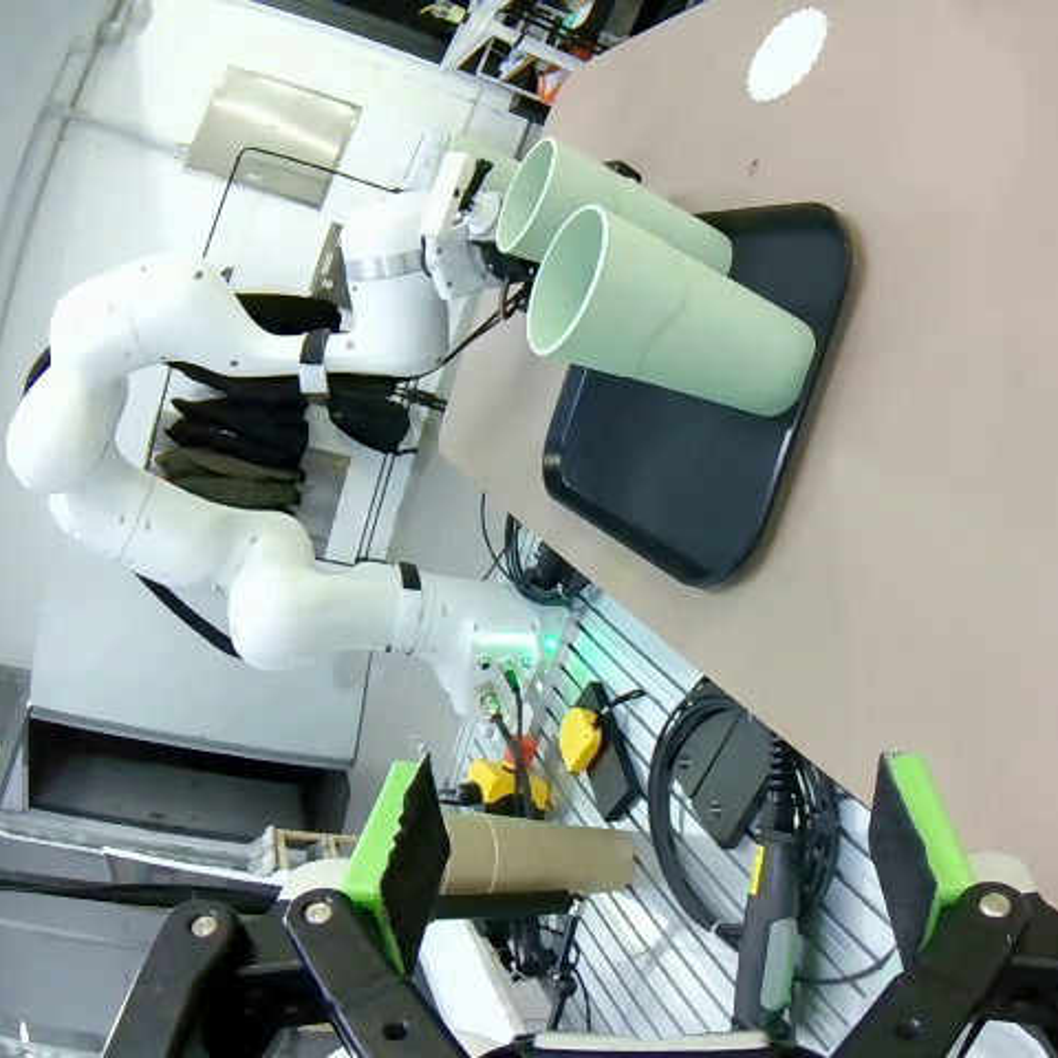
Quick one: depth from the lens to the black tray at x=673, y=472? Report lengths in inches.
22.8
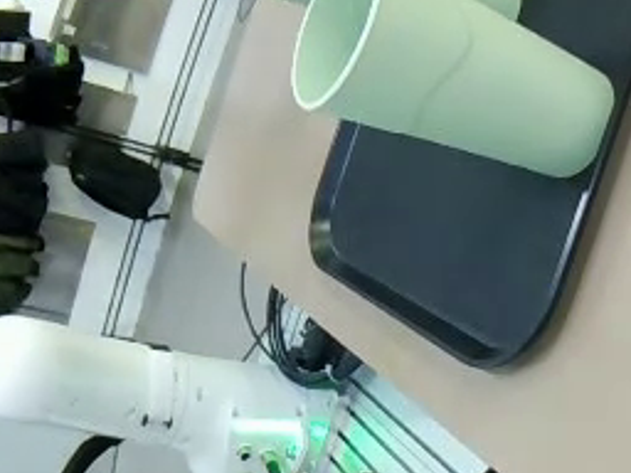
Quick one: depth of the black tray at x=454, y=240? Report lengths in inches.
22.9
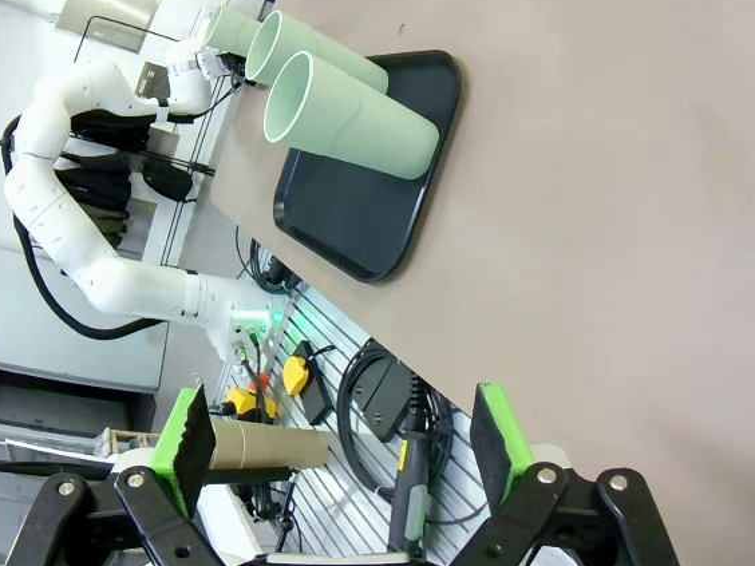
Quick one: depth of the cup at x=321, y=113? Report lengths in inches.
15.4
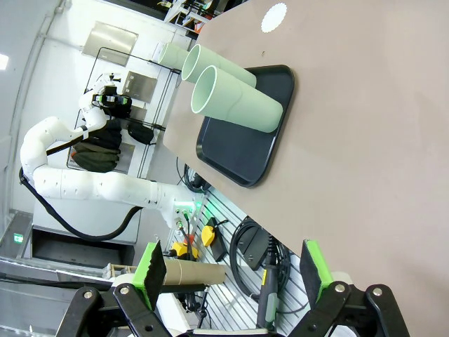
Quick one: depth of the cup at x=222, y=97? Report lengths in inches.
15.4
